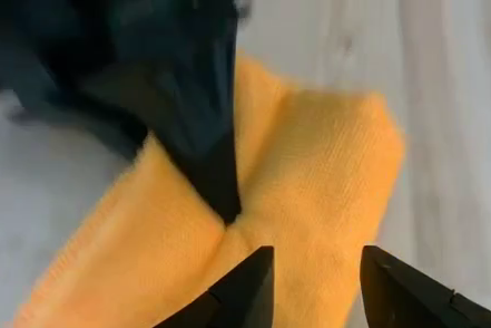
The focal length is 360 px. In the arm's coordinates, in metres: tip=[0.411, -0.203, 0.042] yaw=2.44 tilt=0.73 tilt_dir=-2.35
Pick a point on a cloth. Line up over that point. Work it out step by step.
Cloth: pixel (153, 249)
Where the gripper would land: (303, 286)
Gap right in the picture ≈ -0.058 m
Gap up in the picture ≈ 0.013 m
Picture right, in the arm's axes = (cos(yaw), sin(yaw)) = (cos(2.44), sin(2.44)) = (-0.764, 0.645)
Picture up, in the arm's axes = (-sin(yaw), cos(yaw)) = (-0.645, -0.764)
Move = gap right × picture right + gap up × picture up = -0.058 × (-0.764, 0.645) + 0.013 × (-0.645, -0.764) = (0.036, -0.047) m
Target = tip + move = (0.411, -0.203) + (0.036, -0.047) = (0.447, -0.250) m
Distance to move = √(0.036² + (-0.047)²) = 0.059 m
Lined up to begin with (within 0.02 m)? 0.059 ≥ 0.02, so no
